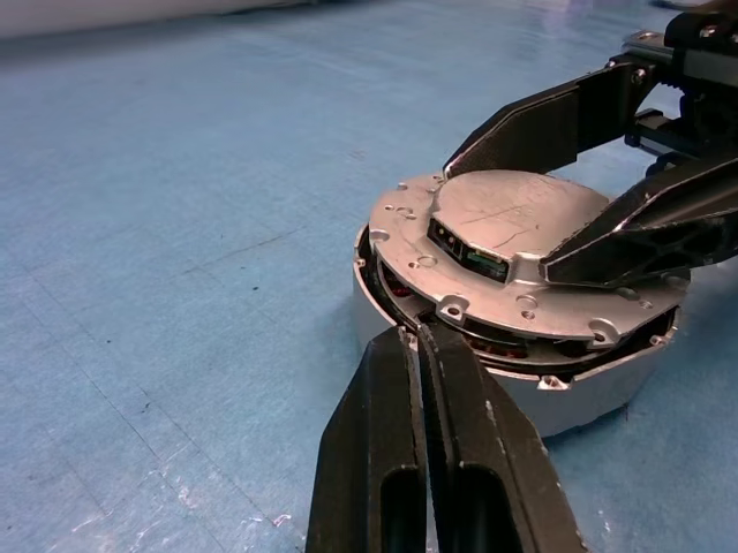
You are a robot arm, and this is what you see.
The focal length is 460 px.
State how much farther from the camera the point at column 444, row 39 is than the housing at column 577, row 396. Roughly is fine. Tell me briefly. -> 0.38 metres behind.
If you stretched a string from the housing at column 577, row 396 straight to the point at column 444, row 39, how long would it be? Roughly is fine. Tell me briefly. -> About 0.48 metres.
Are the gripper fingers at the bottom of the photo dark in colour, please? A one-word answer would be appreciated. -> Yes
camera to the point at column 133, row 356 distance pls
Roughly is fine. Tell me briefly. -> It's about 0.15 metres away.
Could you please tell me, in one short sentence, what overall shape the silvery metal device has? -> It is round, like a short cylinder.
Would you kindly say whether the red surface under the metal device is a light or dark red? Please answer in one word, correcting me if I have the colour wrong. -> Blue
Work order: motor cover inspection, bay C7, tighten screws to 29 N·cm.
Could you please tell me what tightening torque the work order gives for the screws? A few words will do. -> 29 N·cm
